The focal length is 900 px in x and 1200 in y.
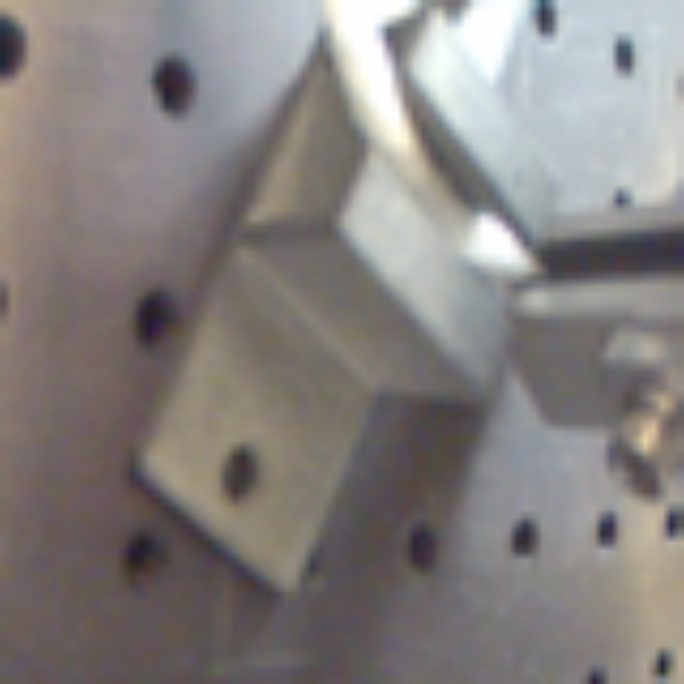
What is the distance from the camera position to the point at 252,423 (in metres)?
0.123

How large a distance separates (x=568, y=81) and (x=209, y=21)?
7.5cm

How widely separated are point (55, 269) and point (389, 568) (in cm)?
6.3

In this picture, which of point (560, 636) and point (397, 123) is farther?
point (560, 636)

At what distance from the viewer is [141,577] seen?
0.124 metres

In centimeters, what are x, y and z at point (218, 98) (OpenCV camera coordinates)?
(-1.7, -2.5, 12.2)

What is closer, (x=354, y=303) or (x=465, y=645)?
(x=354, y=303)

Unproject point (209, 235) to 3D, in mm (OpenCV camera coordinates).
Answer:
(-18, -11, 122)

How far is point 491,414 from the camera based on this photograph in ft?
0.503

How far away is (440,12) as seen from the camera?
0.110m

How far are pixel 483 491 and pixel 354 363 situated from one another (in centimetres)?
3.6

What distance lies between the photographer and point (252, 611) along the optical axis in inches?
5.00

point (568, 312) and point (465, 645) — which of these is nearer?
point (568, 312)

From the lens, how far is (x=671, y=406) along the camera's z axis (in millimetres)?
100

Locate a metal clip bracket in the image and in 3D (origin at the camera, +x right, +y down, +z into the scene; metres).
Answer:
(303, 363), at (-0.005, 0.002, 0.128)

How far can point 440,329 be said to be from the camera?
111mm

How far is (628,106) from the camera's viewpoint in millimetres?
175
